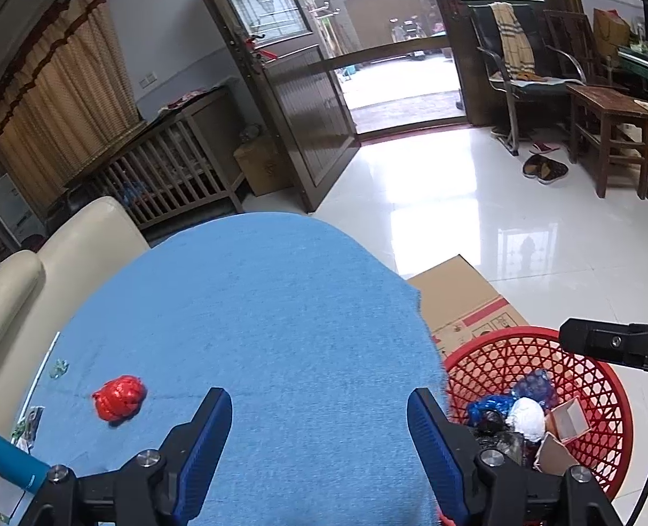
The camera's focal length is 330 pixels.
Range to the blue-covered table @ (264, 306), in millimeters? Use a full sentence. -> From the viewpoint of this photo, the blue-covered table @ (264, 306) is 416 millimeters away.
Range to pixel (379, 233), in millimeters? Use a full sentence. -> From the viewpoint of this photo, pixel (379, 233) is 1515 millimeters away.
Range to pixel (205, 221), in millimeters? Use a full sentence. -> From the viewpoint of this photo, pixel (205, 221) is 2315 millimeters away.
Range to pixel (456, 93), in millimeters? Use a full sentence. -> From the viewpoint of this photo, pixel (456, 93) is 2419 millimeters away.
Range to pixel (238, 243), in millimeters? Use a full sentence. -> From the viewpoint of this photo, pixel (238, 243) is 577 millimeters away.
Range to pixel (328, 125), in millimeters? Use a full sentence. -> From the viewpoint of this photo, pixel (328, 125) is 2031 millimeters away.
